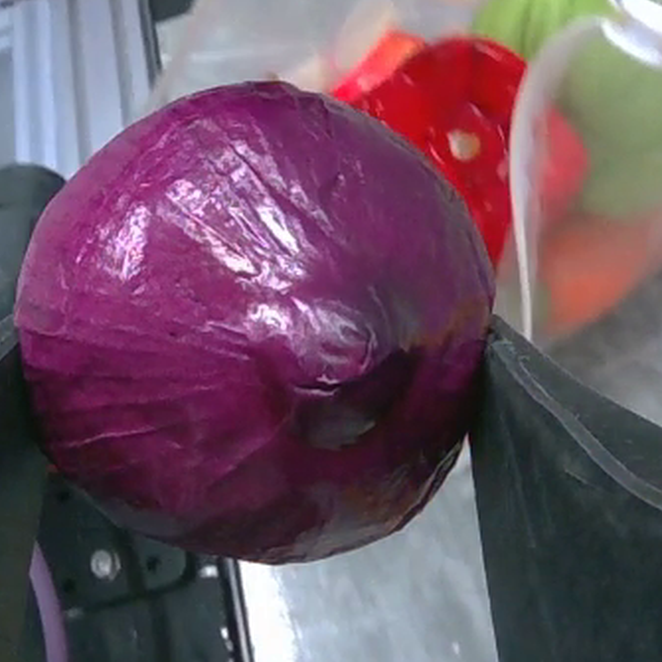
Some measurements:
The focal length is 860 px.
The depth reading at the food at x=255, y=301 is 0.11 m.
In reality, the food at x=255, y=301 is 0.07 m wide.
